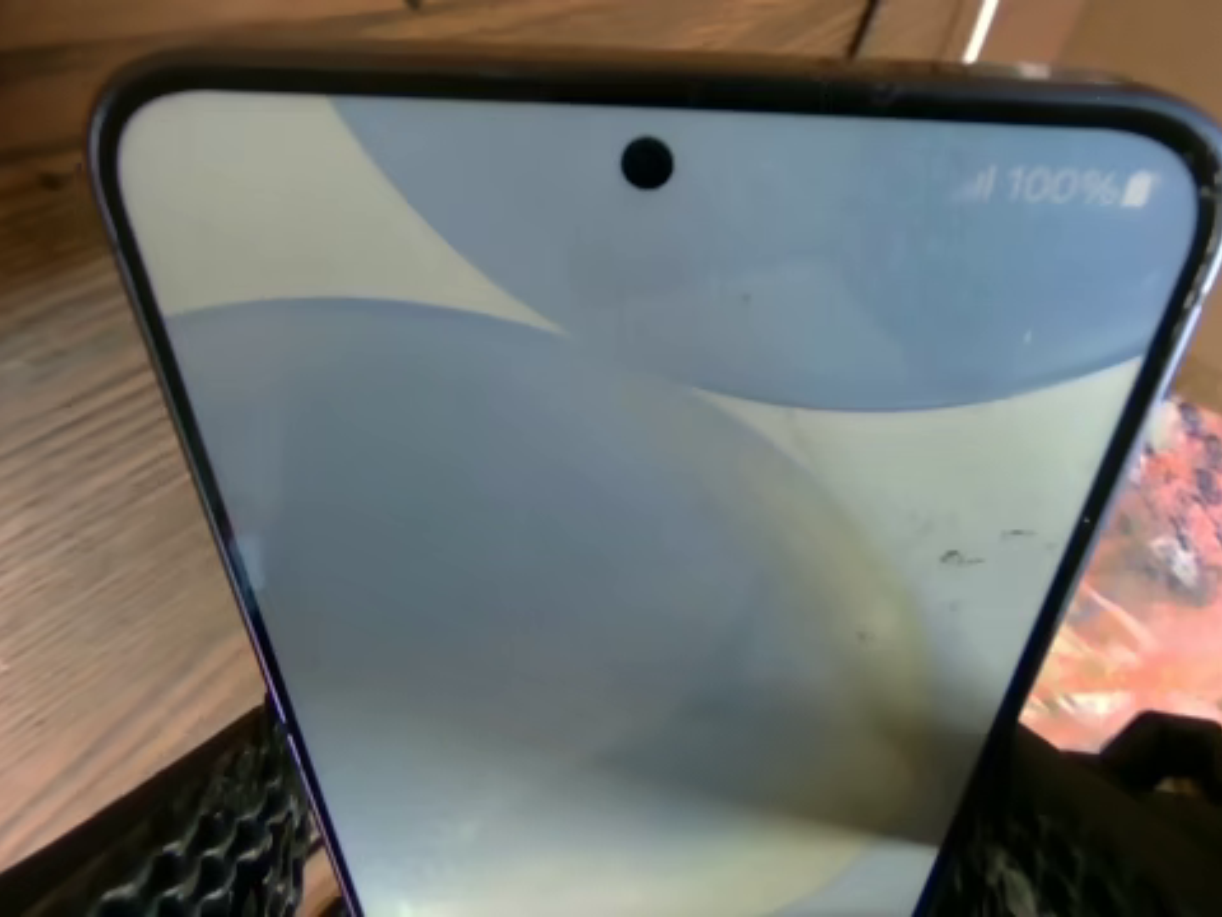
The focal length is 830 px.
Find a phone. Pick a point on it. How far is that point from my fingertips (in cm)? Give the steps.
Where the fingertips would meet: pixel (645, 753), depth ≈ 9.5 cm
Phone: pixel (665, 347), depth ≈ 6.2 cm
Forward = object depth - fingertip depth = 6.2 - 9.5 = -3.3 cm
Right of the fingertips ≈ 0.2 cm
Down from the fingertips ≈ -4.2 cm
Total distance = √(forward² + right² + down²) = √((-3.3)² + 0.2² + (-4.2)²) = 5.3 cm
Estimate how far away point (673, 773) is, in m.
0.086
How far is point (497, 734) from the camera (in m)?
0.084
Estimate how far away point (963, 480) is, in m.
0.067
